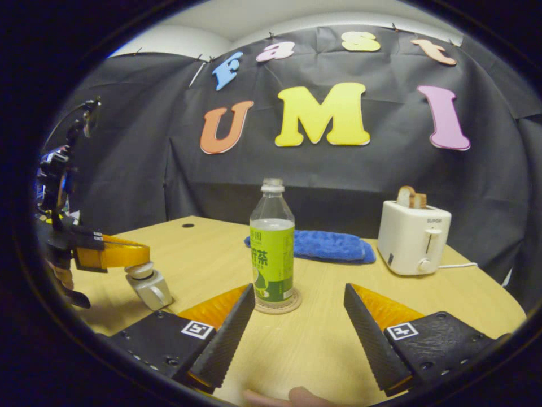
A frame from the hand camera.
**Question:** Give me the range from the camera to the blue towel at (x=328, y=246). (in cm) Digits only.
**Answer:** 44.3

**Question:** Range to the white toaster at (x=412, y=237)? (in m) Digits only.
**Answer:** 0.265

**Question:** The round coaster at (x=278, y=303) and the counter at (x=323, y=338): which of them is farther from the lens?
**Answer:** round coaster

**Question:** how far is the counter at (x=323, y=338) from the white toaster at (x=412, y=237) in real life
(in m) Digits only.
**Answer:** 0.267

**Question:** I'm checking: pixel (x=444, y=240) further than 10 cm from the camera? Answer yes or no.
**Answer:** yes

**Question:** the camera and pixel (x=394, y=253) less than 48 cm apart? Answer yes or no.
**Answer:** yes

